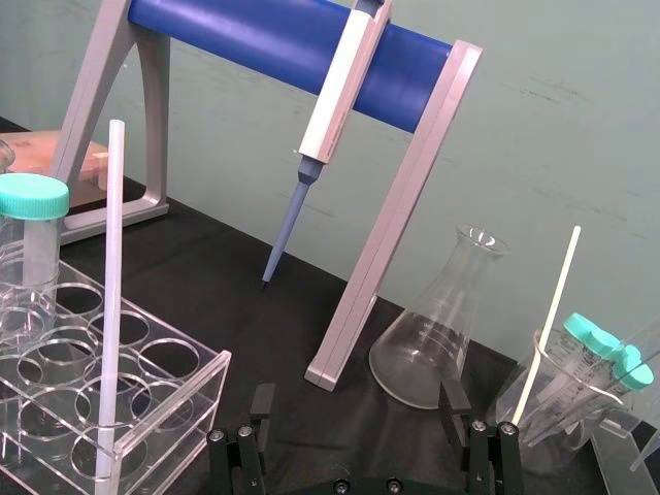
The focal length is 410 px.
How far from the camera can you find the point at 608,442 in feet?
1.19

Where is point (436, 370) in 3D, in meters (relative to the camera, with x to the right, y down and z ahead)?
(0.082, 0.093, 0.325)

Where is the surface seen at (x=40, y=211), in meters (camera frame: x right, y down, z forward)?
(-0.152, -0.022, 0.209)

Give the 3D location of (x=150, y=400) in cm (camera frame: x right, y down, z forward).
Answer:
(-11.8, 9.4, 25.9)

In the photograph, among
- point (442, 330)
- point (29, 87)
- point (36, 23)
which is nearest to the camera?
point (442, 330)

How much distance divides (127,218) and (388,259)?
0.984 feet

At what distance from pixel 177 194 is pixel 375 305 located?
59.2cm

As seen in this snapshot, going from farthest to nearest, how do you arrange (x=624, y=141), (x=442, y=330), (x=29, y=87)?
(x=29, y=87)
(x=624, y=141)
(x=442, y=330)

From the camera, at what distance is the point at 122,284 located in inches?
14.17

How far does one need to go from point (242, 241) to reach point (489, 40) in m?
0.46

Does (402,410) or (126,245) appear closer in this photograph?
(402,410)

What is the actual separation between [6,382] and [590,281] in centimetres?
72.4

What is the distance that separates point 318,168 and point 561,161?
475 mm

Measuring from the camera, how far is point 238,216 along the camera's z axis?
2.762 ft

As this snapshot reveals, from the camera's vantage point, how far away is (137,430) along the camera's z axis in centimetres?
16.8

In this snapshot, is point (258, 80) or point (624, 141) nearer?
point (624, 141)

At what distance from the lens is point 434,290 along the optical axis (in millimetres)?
327

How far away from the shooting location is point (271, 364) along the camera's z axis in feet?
1.09

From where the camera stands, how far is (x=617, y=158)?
1.896 ft

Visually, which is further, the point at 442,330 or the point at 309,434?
the point at 442,330

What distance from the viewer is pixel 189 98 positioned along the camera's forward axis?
787mm

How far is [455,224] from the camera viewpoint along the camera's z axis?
0.69 metres

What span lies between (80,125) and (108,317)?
9.16 inches
